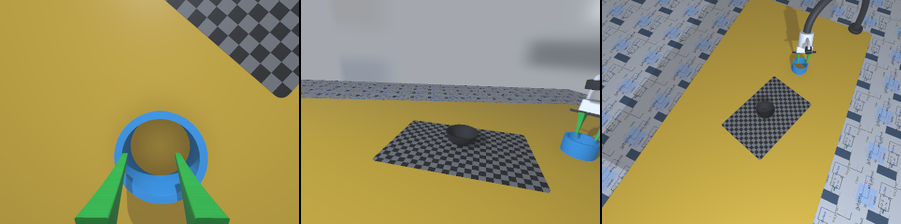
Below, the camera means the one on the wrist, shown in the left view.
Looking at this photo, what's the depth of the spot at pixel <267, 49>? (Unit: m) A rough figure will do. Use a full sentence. In camera coordinates, the spot at pixel <267, 49> has a depth of 0.19 m.
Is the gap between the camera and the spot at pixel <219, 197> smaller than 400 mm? yes
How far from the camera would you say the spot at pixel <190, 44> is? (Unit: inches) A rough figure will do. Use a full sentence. Relative to the camera, the spot at pixel <190, 44> sits at a depth of 8 in.
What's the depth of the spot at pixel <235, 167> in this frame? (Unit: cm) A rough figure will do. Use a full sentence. From the lens, the spot at pixel <235, 167> is about 19 cm away.
